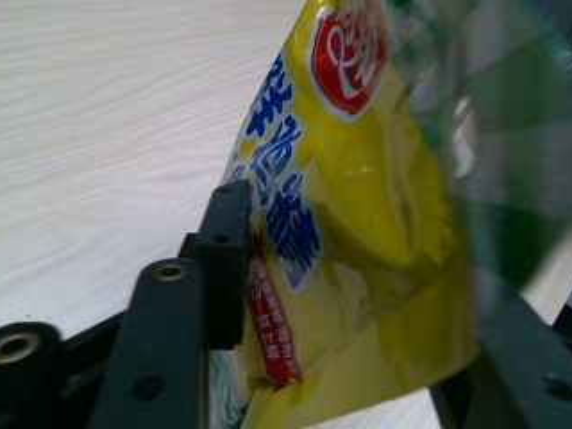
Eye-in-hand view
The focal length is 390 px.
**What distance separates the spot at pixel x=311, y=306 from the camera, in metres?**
~0.084 metres

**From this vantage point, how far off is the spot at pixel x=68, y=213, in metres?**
~0.238 metres

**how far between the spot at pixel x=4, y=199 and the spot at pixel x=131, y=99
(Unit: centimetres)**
~13.3 centimetres

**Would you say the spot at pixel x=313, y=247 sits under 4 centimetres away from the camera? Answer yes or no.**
No

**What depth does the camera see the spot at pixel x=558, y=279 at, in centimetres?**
~32.6 centimetres

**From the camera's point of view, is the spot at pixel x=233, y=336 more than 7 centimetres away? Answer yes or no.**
Yes

